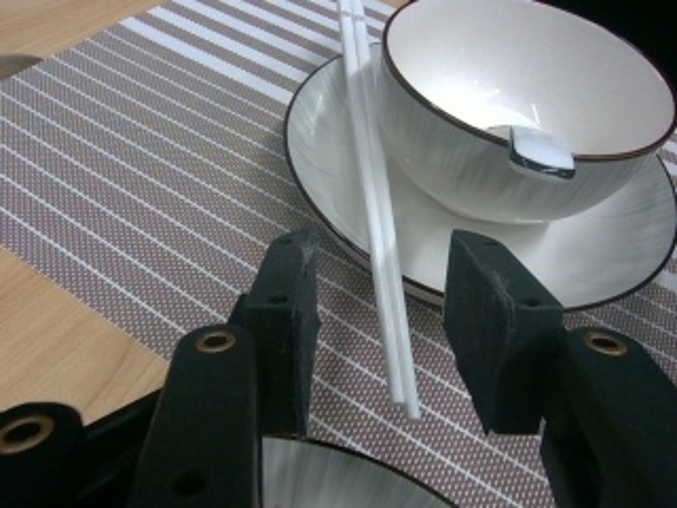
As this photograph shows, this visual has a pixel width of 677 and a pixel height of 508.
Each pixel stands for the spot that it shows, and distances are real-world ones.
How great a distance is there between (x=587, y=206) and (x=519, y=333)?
121 millimetres

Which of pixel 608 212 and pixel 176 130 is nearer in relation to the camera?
pixel 608 212

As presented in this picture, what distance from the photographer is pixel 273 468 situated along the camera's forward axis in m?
0.12

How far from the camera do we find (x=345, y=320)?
0.607ft

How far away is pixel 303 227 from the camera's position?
0.695ft

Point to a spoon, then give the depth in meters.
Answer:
(540,151), 0.121 meters

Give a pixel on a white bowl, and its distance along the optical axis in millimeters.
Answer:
(525, 96), 219 millimeters

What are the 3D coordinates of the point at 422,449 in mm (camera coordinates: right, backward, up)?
(29, -158, -68)

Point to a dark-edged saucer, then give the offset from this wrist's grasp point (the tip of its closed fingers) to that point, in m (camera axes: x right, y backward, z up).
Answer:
(620, 244), offset (0.115, -0.088, 0.012)

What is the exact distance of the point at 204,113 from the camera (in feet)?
0.83

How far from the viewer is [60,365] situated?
16.3 centimetres

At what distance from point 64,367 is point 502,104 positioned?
0.22 metres

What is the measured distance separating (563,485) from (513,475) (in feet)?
0.34

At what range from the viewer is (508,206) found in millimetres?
166

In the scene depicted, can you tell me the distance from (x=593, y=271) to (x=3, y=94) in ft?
1.01

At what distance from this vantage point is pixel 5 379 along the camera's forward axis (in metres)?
0.16

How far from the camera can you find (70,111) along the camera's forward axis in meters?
0.24

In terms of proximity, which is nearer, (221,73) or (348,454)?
(348,454)

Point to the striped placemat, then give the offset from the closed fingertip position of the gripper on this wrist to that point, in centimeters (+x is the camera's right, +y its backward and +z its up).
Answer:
[104,180], offset (-12.0, -10.3, 4.2)

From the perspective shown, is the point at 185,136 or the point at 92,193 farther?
the point at 185,136

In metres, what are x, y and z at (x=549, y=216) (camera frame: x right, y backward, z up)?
(0.080, -0.174, 0.014)
